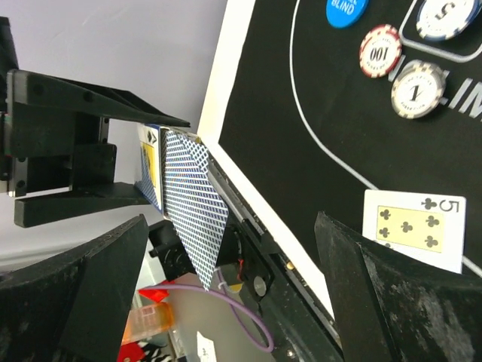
Q1. Which way is the blue chip @ (343, 13), left or right of the gripper jaws?
A1. Right.

Q2. How far does the camera sit from the blue chip @ (343, 13)?
A2. 30cm.

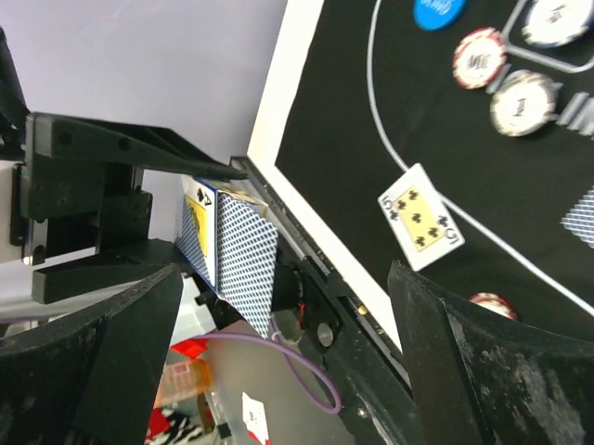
Q3. Which way is the playing card @ (428, 234), left or right of the gripper jaws?
A3. Right.

Q4. How far does the camera sit from the blue button?
A4. 32cm.

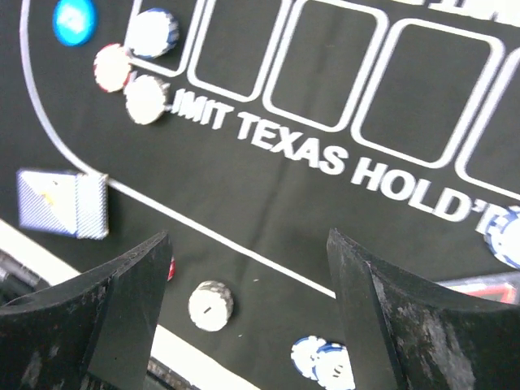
Q5. Which way is the white chip @ (112, 67), left or right of the gripper jaws?
A5. Left.

Q6. How far does the camera sit from the blue button?
A6. 32cm.

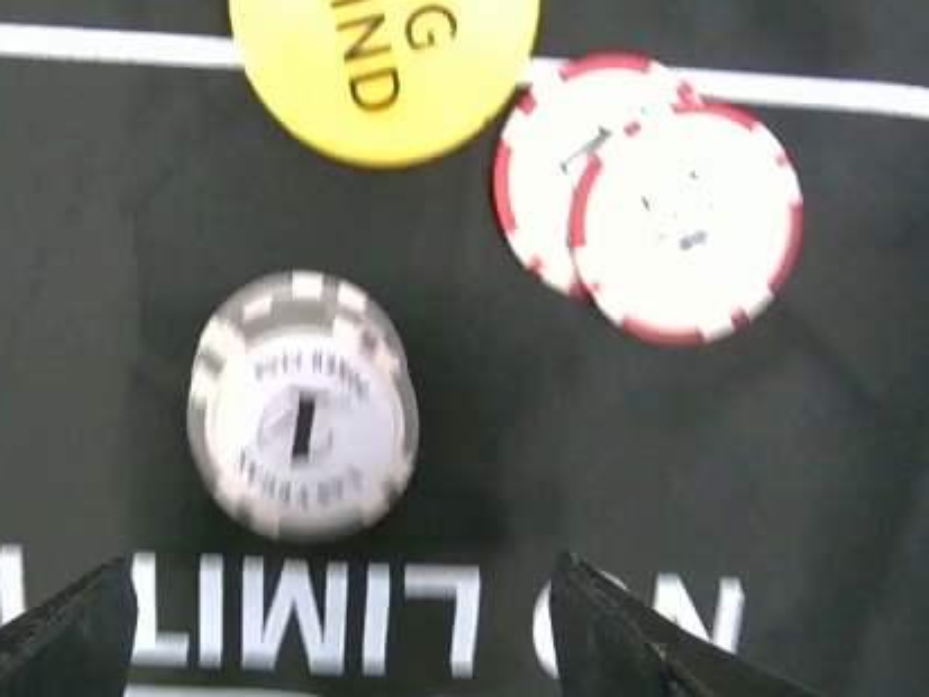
Q7. Which way is the white chip @ (689, 203), left or right of the gripper jaws?
A7. Right.

Q8. How far does the camera sit from the white chip @ (689, 203)?
A8. 15cm.

